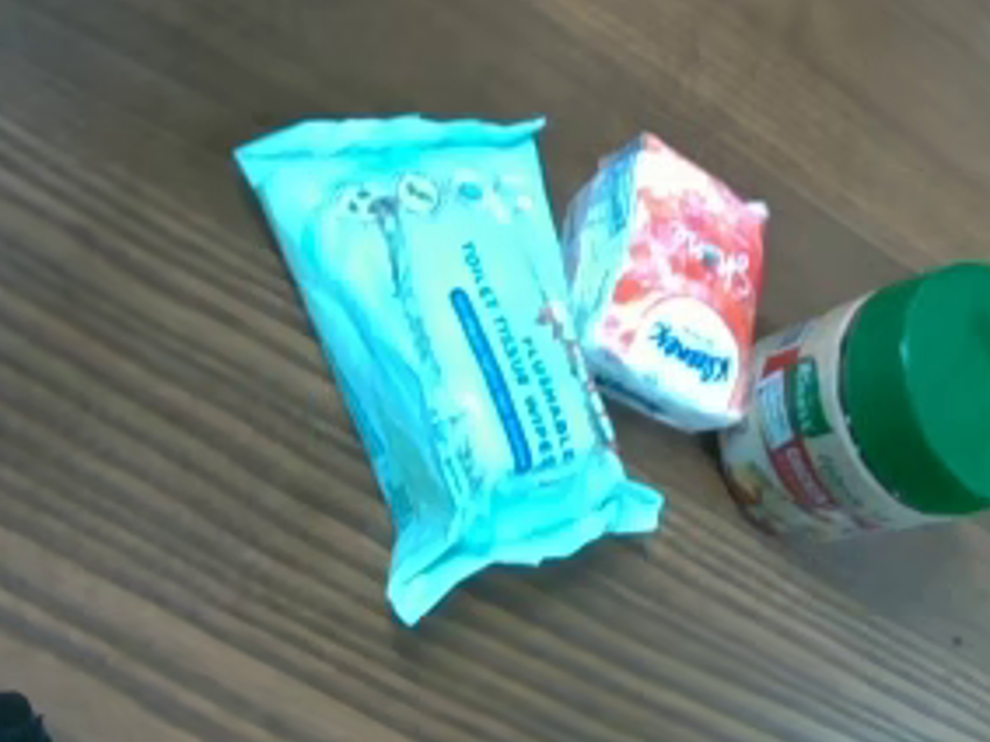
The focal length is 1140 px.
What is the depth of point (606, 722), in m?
0.309
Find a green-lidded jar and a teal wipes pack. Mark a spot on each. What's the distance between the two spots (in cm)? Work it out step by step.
Green-lidded jar: pixel (911, 418), depth ≈ 28.3 cm
Teal wipes pack: pixel (407, 204), depth ≈ 28.4 cm
Gap in the image plane ≈ 13.6 cm
Depth gap = 28.4 − 28.3 = 0.1 cm
Straight-line distance = √(gap in the image plane² + depth gap²) = √(13.6² + 0.1²) = 13.6 cm
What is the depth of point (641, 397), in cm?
31.8
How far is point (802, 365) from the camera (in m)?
0.313
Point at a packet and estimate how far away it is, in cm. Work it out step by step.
Position in the image: (662, 232)
Edge pixels: (642, 409), (676, 156)
Apparent size = √((676 − 642)² + (409 − 156)²) = 255 px
True size ≈ 7.4 cm
Depth = focal length × true size / apparent size = 1140 × 7.4 / 255 = 33.1 cm
